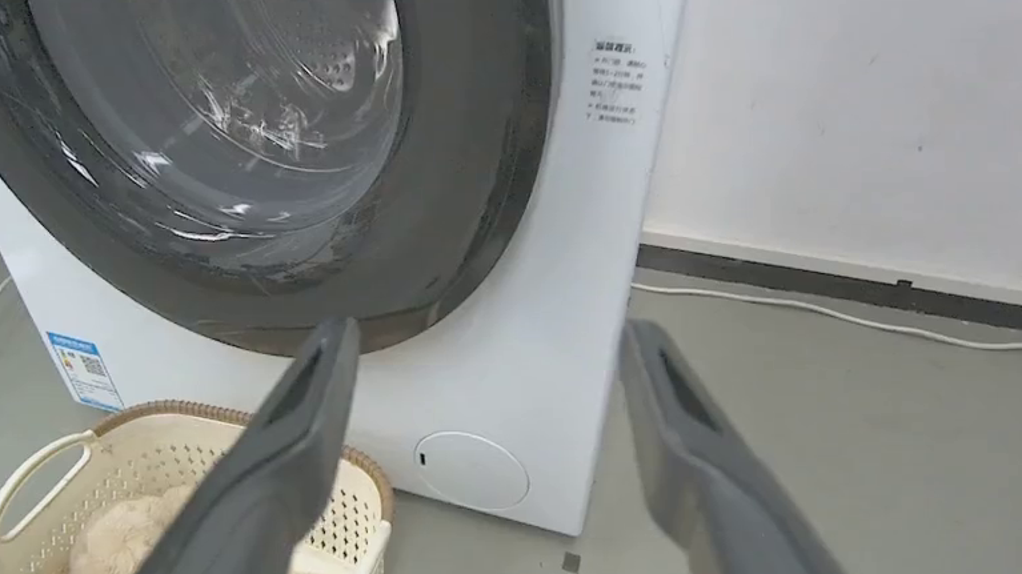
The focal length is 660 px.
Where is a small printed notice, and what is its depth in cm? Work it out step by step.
Position in the image: (620, 68)
Opposite edges: (613, 122), (622, 40)
Size in pixels = √((622 − 613)² + (122 − 40)²) = 82 px
Actual size ≈ 4.5 cm
Depth = focal length × actual size / size in pixels = 660 × 4.5 / 82 = 36.2 cm
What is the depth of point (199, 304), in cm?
53.1
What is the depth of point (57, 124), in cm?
50.5
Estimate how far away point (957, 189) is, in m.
0.851
